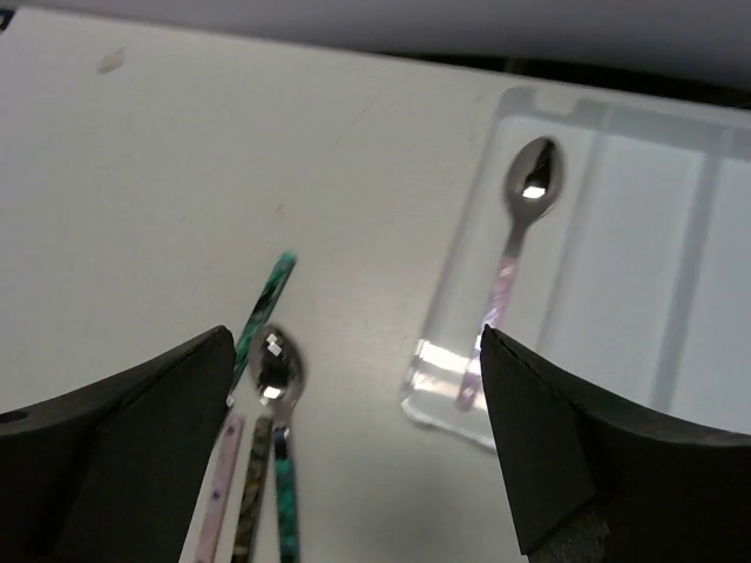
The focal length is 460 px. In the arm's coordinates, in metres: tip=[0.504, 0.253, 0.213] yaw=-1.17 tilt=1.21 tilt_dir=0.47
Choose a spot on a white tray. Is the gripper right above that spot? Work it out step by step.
White tray: at (631, 286)
Spot straight below the gripper: (414, 395)
Error right in the picture ≈ 0.158 m
Error up in the picture ≈ 0.075 m
Picture right, in the arm's axes = (cos(yaw), sin(yaw)) = (cos(-1.17), sin(-1.17)) = (0.390, -0.921)
Picture up, in the arm's axes = (-sin(yaw), cos(yaw)) = (0.921, 0.390)
Move = error right · picture right + error up · picture up = 0.158 · (0.390, -0.921) + 0.075 · (0.921, 0.390) = (0.131, -0.116) m
Target = tip + move = (0.504, 0.253) + (0.131, -0.116) = (0.635, 0.137) m
Length of the move = √(0.131² + (-0.116)²) = 0.175 m
Lined up (within 0.02 m)? 0.175 ≥ 0.02, so no
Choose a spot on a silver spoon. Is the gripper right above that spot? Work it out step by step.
Silver spoon: at (533, 184)
Spot straight below the gripper: (414, 395)
Error right in the picture ≈ 0.093 m
Error up in the picture ≈ 0.147 m
Picture right, in the arm's axes = (cos(yaw), sin(yaw)) = (cos(-1.17), sin(-1.17)) = (0.390, -0.921)
Picture up, in the arm's axes = (-sin(yaw), cos(yaw)) = (0.921, 0.390)
Move = error right · picture right + error up · picture up = 0.093 · (0.390, -0.921) + 0.147 · (0.921, 0.390) = (0.172, -0.028) m
Target = tip + move = (0.504, 0.253) + (0.172, -0.028) = (0.676, 0.225) m
Length of the move = √(0.172² + (-0.028)²) = 0.174 m
Lined up (within 0.02 m)? 0.174 ≥ 0.02, so no
